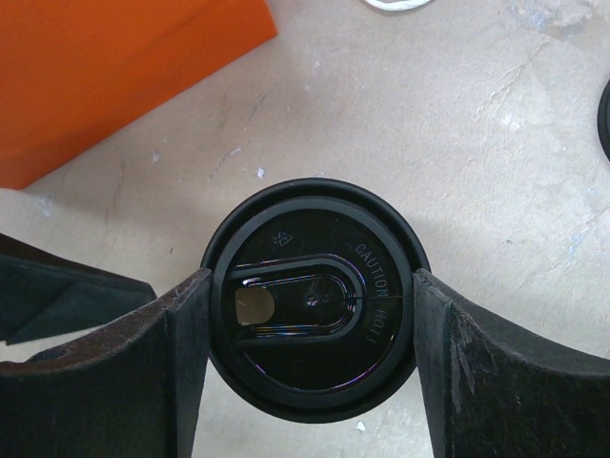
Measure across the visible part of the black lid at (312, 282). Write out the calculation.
Actual span: about 8.5 cm
Edges: (293, 420), (327, 179)
Span in the image = sqrt((327 - 293)^2 + (420 - 179)^2) = 243 px
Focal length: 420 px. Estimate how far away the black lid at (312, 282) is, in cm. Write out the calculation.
Depth = focal length * actual span / span in the image = 420 * 8.5 / 243 = 14.7 cm
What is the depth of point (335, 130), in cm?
25.2
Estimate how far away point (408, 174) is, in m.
0.246
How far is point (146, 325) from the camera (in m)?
0.092
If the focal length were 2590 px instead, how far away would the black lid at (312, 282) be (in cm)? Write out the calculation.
Depth = focal length * actual span / span in the image = 2590 * 8.5 / 243 = 90.6 cm
